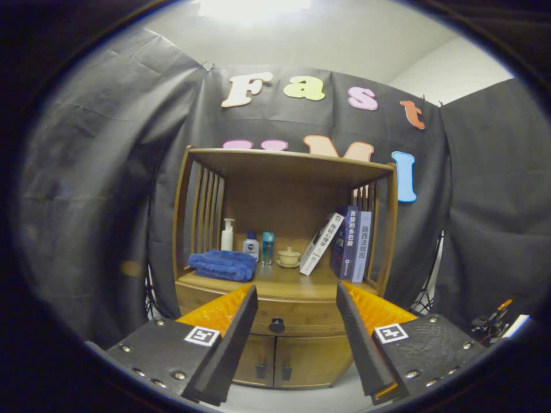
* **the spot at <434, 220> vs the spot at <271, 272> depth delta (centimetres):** 20.8
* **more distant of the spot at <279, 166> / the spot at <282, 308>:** spot at <279, 166>
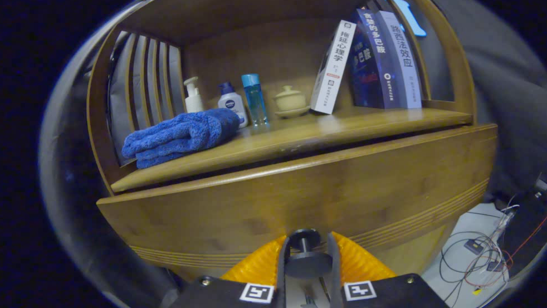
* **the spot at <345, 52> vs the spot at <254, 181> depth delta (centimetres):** 13.9
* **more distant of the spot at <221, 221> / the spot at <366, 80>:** spot at <366, 80>
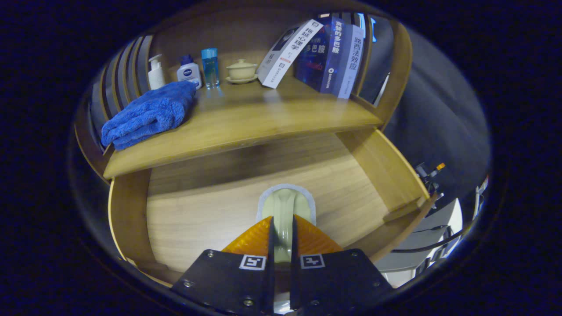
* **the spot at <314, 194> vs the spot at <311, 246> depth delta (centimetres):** 16.2
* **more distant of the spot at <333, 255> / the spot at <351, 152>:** spot at <351, 152>
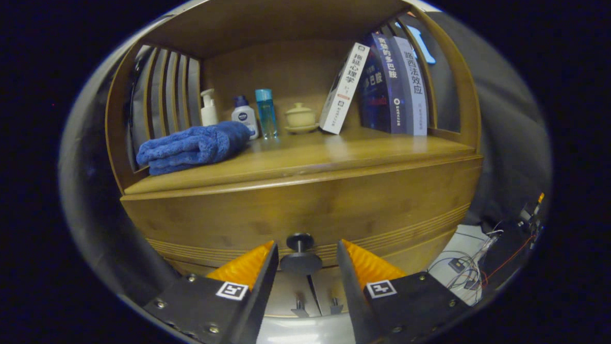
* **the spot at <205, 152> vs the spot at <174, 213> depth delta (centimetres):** 4.9
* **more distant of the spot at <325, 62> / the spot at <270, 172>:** spot at <325, 62>
